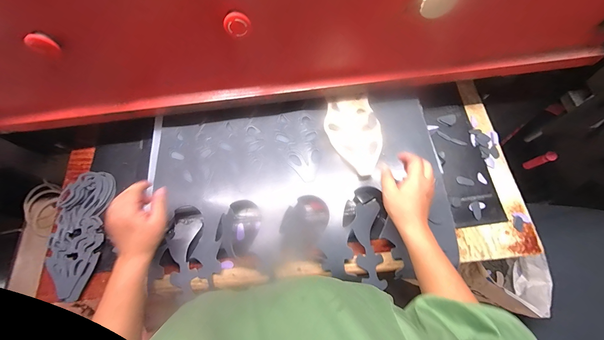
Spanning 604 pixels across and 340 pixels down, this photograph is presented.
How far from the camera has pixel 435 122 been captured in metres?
0.596

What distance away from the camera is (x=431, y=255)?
371mm

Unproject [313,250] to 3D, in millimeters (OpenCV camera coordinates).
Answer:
(21, 148, 473)

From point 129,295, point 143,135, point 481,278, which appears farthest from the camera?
point 481,278

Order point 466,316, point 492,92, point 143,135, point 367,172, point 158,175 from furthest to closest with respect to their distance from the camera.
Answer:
point 492,92, point 143,135, point 158,175, point 367,172, point 466,316

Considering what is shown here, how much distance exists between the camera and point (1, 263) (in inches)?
39.18

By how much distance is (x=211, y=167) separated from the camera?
1.799ft

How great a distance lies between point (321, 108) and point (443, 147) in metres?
0.283

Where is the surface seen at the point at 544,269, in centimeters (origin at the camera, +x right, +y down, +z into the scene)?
(87.2, 35.8, 92.5)

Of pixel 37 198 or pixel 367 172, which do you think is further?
pixel 37 198

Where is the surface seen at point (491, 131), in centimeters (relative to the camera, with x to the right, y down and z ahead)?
(43.4, -8.8, 58.8)

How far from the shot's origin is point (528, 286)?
3.017ft

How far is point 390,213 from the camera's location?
40.7 centimetres

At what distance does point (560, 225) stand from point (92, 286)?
179.7 cm

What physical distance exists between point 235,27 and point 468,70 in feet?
1.499

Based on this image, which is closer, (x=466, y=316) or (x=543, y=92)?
(x=466, y=316)

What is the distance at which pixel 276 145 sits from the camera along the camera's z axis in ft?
1.813

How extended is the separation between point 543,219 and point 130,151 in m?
1.734

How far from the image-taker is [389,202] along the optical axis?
1.343 ft

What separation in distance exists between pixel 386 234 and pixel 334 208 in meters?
0.108

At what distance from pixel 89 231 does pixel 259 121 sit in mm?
423

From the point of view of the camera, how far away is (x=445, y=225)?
0.486 metres
